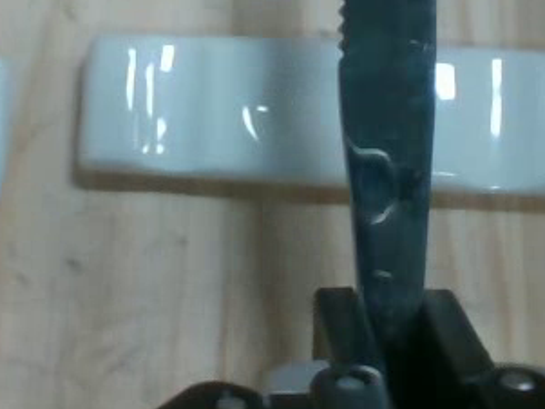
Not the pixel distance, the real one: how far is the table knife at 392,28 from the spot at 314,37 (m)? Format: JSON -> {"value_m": 0.093}
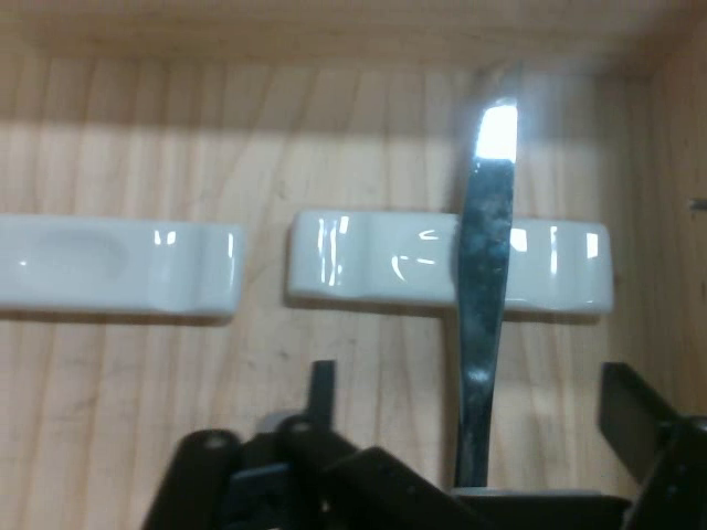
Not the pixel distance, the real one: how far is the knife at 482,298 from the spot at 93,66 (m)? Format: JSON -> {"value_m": 0.177}
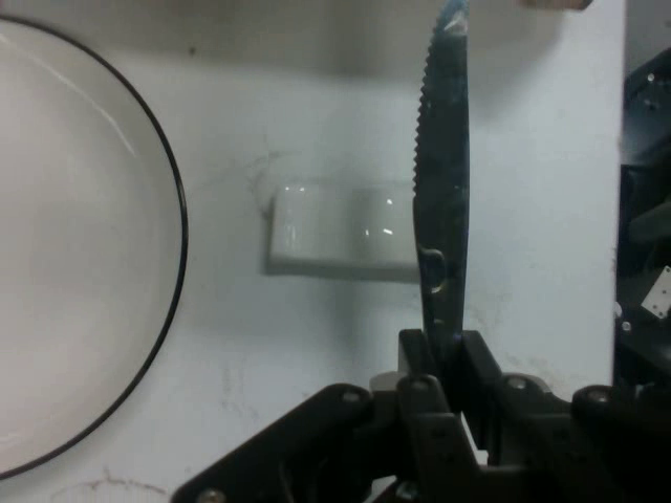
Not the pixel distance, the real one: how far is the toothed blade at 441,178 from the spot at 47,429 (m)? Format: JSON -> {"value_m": 0.174}
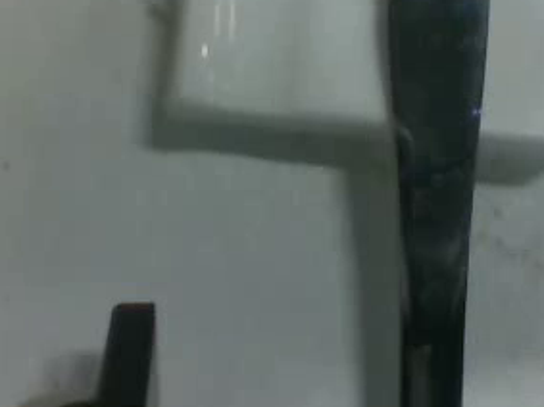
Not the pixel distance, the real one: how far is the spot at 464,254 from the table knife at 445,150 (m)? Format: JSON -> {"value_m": 0.018}
